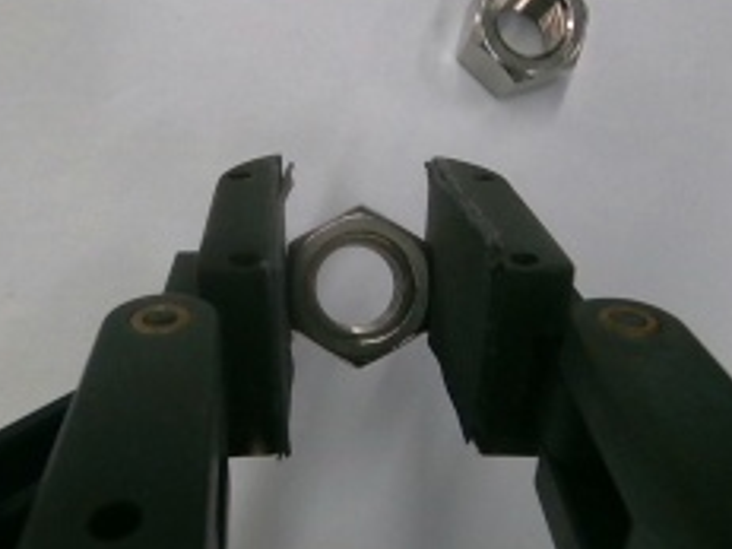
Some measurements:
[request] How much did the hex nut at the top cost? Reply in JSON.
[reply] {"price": null, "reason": "can't tell from the photo"}
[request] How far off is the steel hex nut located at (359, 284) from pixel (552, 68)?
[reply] The distance is about 5.4 centimeters.
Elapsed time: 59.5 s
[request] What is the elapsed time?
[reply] 59.5 seconds
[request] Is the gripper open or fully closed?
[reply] The gripper is partly open, with its jaws on either side of a hex nut.
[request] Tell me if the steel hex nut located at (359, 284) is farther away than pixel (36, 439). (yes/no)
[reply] yes
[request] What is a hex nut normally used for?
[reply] It is screwed onto a bolt or threaded rod to fasten parts together.
